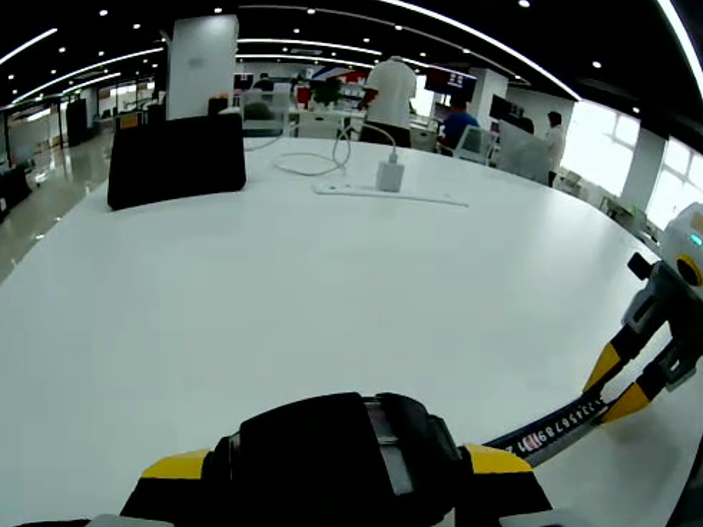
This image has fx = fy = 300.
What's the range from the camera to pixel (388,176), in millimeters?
I'd estimate 514 millimeters.
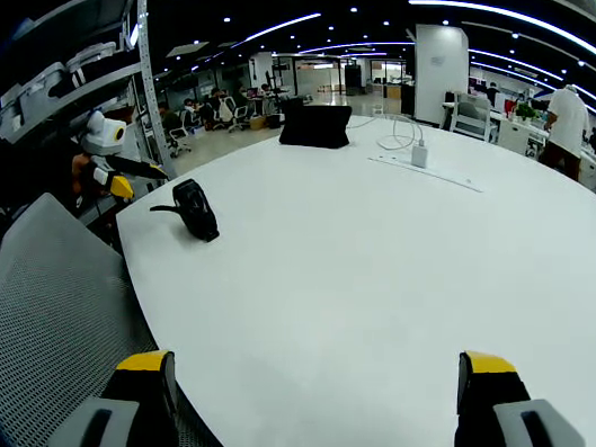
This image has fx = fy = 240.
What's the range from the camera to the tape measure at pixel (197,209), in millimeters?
I'd estimate 348 millimeters.
